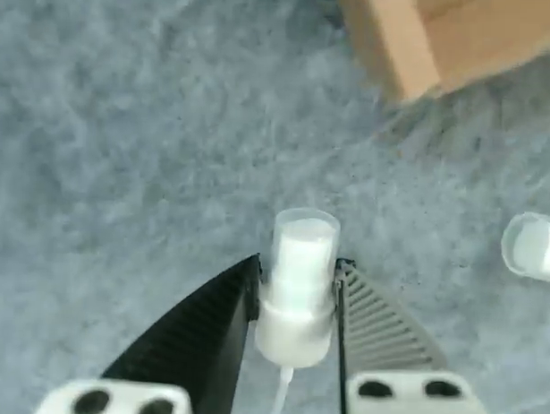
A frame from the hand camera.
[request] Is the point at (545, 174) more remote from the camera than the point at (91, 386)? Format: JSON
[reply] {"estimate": true}
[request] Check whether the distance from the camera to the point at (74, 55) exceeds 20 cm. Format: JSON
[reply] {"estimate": false}
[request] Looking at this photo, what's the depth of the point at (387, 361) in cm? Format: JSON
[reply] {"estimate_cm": 8.6}
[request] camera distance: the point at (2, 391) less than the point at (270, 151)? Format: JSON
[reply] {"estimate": false}
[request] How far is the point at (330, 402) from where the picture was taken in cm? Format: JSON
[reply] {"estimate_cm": 16.2}
